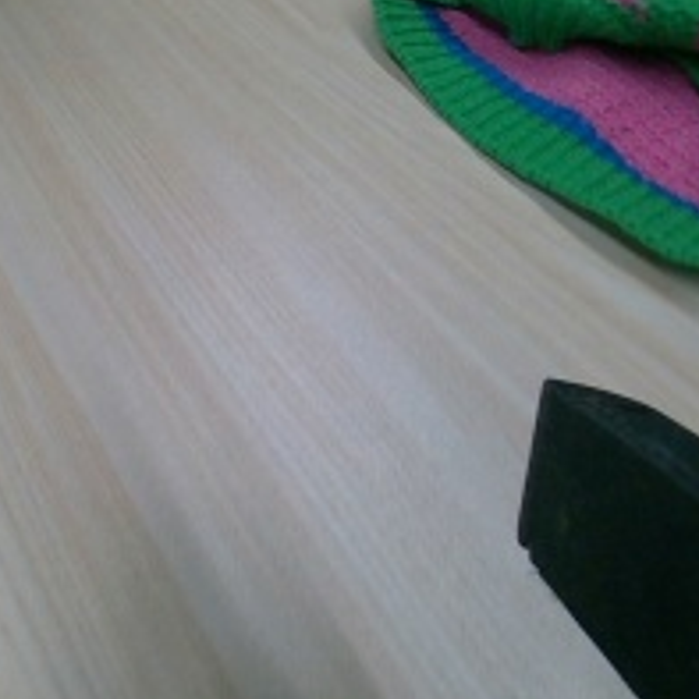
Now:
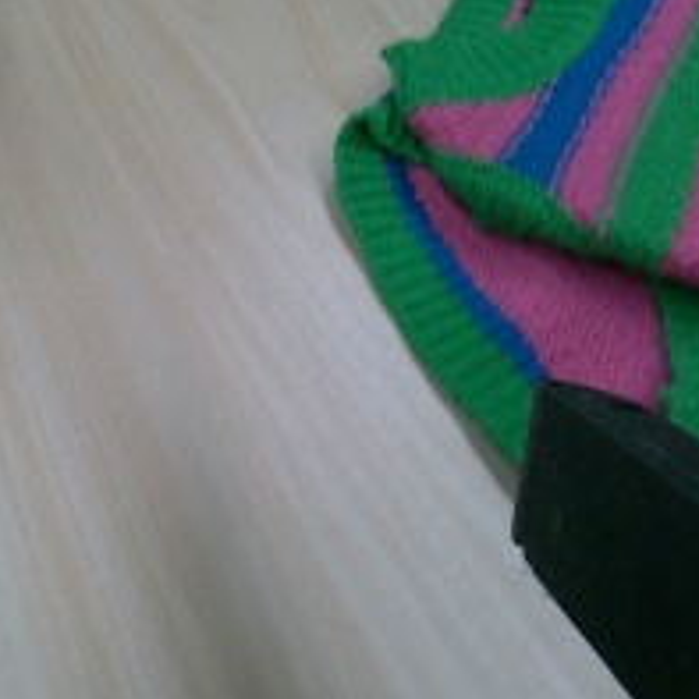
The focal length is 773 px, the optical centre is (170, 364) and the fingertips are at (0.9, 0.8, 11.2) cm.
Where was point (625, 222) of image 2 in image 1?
out of view
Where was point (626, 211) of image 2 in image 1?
out of view
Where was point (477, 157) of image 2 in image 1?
out of view
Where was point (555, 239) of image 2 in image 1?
[597, 26]
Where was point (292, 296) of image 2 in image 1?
[353, 119]
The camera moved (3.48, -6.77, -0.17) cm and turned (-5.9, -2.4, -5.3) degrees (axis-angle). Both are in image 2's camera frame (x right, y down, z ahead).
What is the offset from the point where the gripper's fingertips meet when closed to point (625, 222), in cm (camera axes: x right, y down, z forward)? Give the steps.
Match in image 1: out of view, so can't triangulate
Depth ≈ 19.0 cm
Right of the camera = (x − centre x) × depth ÷ focal length = (625 − 170) × 19.0 ÷ 773 = 11.2 cm
Down from the camera = (y − centre y) × depth ÷ focal length = (222 − 364) × 19.0 ÷ 773 = -3.5 cm
Offset = (right, down, depth) − fingertips = (11.2, -3.5, 19.0) − (0.9, 0.8, 11.2) = (10.3, -4.3, 7.8) cm
Is that point where the fingertips would close? no
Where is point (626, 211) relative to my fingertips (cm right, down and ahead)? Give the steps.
Match in image 1: out of view, so can't triangulate
Depth ≈ 19.1 cm
Right of the camera = (x − centre x) × depth ÷ focal length = (626 − 170) × 19.1 ÷ 773 = 11.3 cm
Down from the camera = (y − centre y) × depth ÷ focal length = (211 − 364) × 19.1 ÷ 773 = -3.8 cm
Offset = (right, down, depth) − fingertips = (11.3, -3.8, 19.1) − (0.9, 0.8, 11.2) = (10.4, -4.6, 7.9) cm
Is that point where the fingertips would close? no
